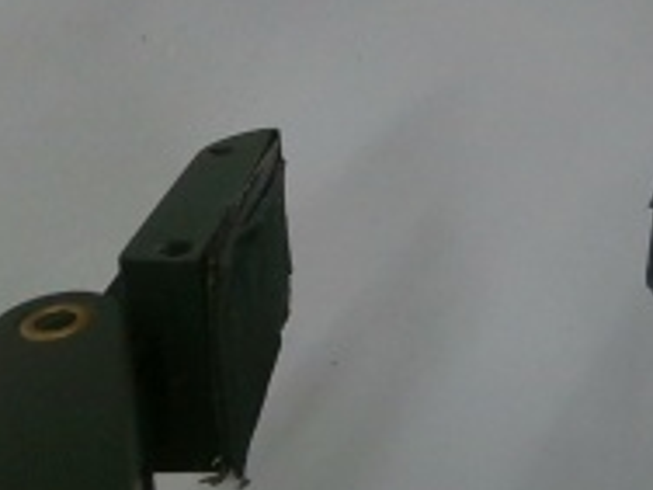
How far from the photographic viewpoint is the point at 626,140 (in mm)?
176

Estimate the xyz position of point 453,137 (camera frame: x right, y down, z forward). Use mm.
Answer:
(30, -25, 174)

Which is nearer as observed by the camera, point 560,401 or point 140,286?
point 140,286

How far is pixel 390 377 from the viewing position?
0.16 metres

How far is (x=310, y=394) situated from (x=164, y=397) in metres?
0.07

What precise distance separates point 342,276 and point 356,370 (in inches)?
0.79

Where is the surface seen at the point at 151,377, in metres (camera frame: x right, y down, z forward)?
(-0.018, 0.014, 0.085)

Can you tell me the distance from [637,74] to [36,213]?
14.4 centimetres

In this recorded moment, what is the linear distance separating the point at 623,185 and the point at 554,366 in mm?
48

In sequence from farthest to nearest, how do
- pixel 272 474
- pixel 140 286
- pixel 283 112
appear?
1. pixel 283 112
2. pixel 272 474
3. pixel 140 286

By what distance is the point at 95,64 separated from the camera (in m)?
0.17

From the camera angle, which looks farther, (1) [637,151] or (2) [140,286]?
(1) [637,151]

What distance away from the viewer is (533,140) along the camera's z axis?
0.17 meters

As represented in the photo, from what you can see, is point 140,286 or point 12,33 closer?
point 140,286

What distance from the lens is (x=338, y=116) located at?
174mm

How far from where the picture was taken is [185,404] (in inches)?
3.36

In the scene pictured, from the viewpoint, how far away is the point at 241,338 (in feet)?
0.30

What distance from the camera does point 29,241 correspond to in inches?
6.36

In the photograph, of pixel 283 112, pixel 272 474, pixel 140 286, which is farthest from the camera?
pixel 283 112

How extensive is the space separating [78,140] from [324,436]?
82mm

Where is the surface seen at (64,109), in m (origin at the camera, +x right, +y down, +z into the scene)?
(-0.056, -0.030, 0.171)

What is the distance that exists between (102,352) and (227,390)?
16 millimetres

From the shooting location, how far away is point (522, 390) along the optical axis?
0.16 metres
